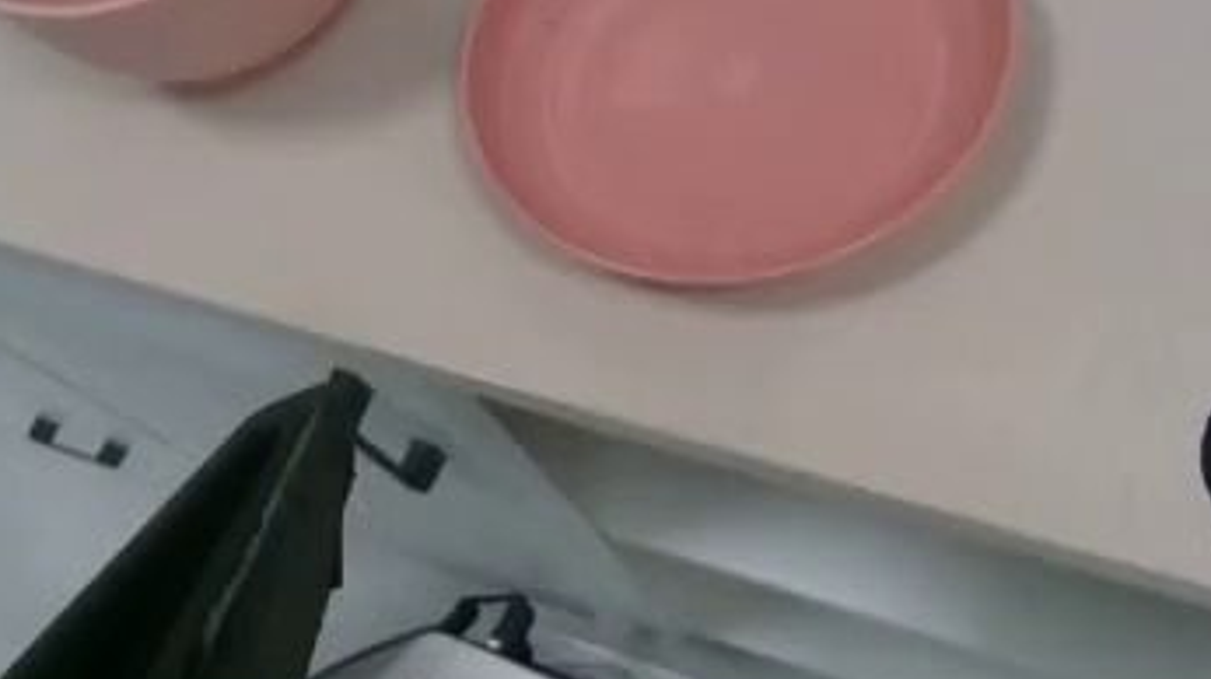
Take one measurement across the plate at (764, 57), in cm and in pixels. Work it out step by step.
Actual size ≈ 17.8 cm
Opposite edges: (467, 57), (1016, 57)
Size in pixels = 1016 - 467 = 549 px
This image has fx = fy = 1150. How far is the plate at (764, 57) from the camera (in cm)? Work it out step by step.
Distance from the camera = focal length × actual size / size in pixels = 1150 × 17.8 / 549 = 37.3 cm
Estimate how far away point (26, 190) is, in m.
0.405
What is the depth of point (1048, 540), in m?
0.314
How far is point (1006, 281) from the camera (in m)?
0.345
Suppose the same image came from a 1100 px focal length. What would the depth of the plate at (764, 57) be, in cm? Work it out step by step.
Distance from the camera = focal length × actual size / size in pixels = 1100 × 17.8 / 549 = 35.7 cm
